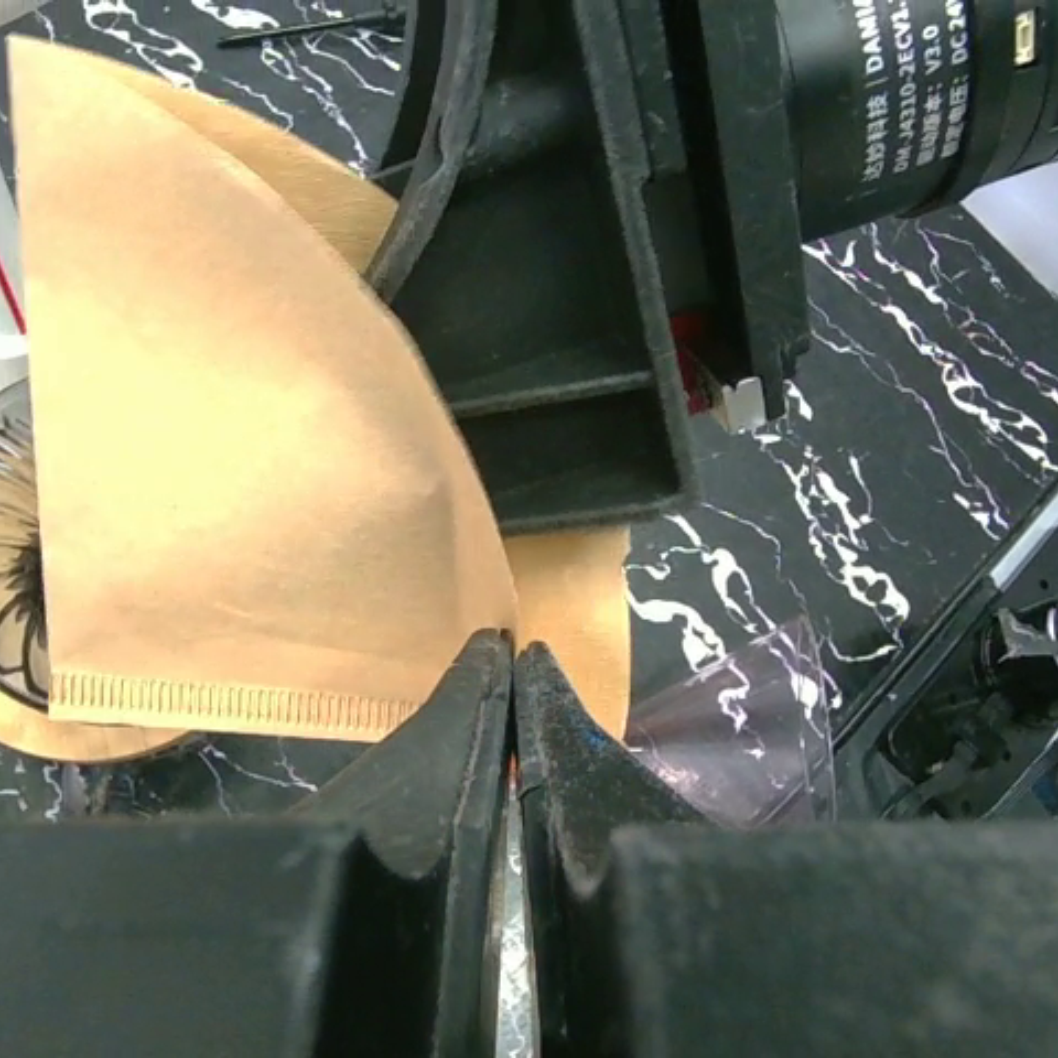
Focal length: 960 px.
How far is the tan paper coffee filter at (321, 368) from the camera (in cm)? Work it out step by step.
Real span ~ 9.5 cm
Opposite edges: (308, 146), (345, 737)
Span in the image = sqrt((345 - 308)**2 + (737 - 146)**2) = 592 px
Depth = focal length * real span / span in the image = 960 * 9.5 / 592 = 15.4 cm
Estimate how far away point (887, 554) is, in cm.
54.1
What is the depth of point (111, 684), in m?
0.17
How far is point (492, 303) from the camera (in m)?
0.14
